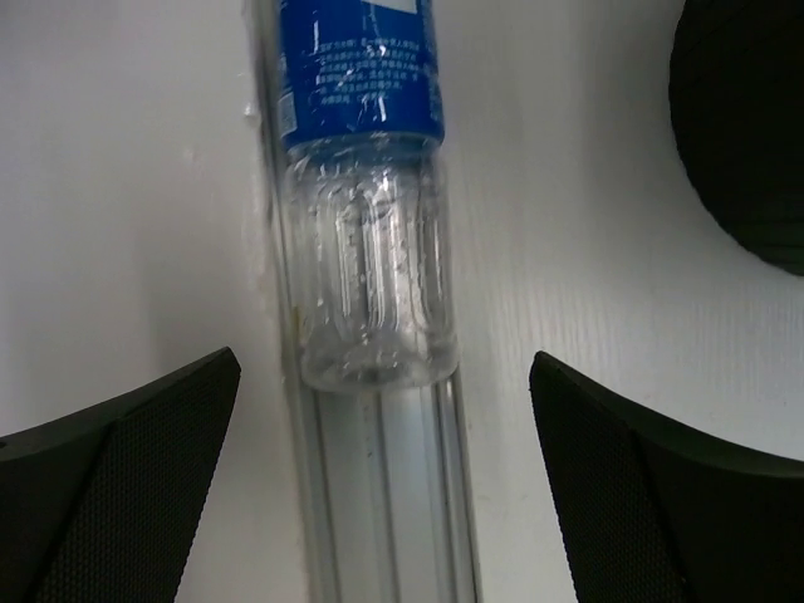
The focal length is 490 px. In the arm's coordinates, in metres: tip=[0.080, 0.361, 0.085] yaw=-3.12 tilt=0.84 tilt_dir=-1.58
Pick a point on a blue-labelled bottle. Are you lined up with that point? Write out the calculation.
Blue-labelled bottle: pixel (361, 122)
Going straight down, the gripper lands at: (382, 346)
Offset right in the picture ≈ -0.007 m
Offset up in the picture ≈ 0.080 m
Picture right, in the arm's axes = (cos(yaw), sin(yaw)) = (cos(-3.12), sin(-3.12)) = (-1.000, -0.022)
Picture up, in the arm's axes = (-sin(yaw), cos(yaw)) = (0.022, -1.000)
Move = offset right × picture right + offset up × picture up = -0.007 × (-1.000, -0.022) + 0.080 × (0.022, -1.000) = (0.009, -0.080) m
New position = tip + move = (0.080, 0.361) + (0.009, -0.080) = (0.089, 0.281) m
Length of the move = √(0.009² + (-0.080)²) = 0.081 m
Lined up (within 0.02 m)? 0.081 ≥ 0.02, so no
